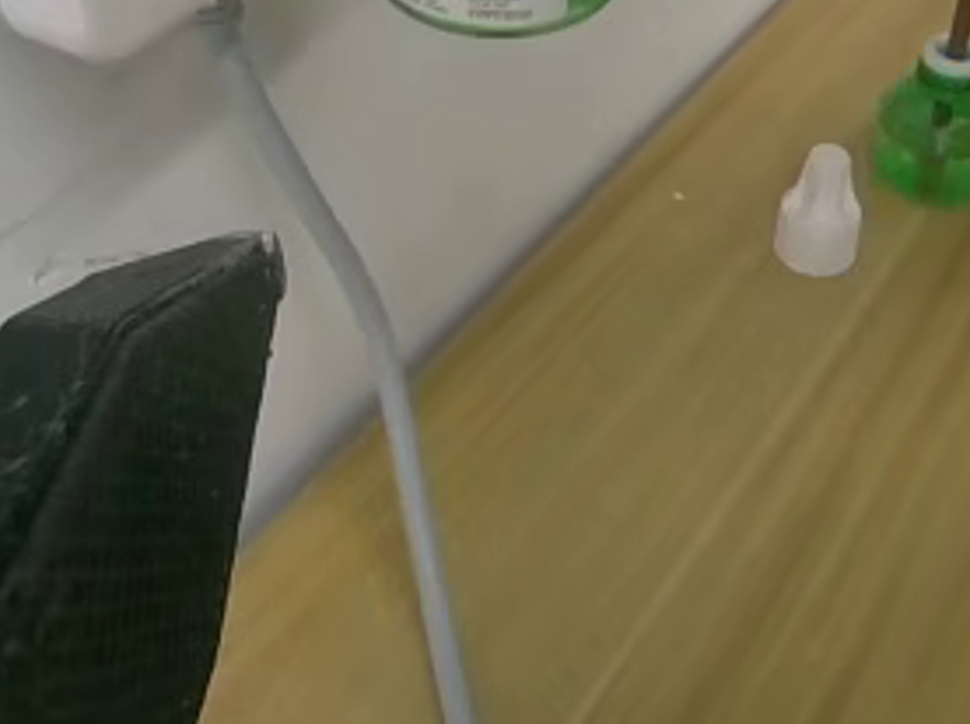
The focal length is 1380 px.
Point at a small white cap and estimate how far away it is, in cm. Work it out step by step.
Pixel: (821, 218)
Edge pixels: (811, 275), (832, 144)
Span in pixels = sqrt((832 - 811)**2 + (275 - 144)**2) = 133 px
Physical span ~ 4.3 cm
Distance from the camera = focal length * physical span / span in pixels = 1380 * 4.3 / 133 = 44.6 cm
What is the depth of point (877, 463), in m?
0.379
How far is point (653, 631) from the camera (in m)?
0.338
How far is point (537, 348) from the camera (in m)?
0.404
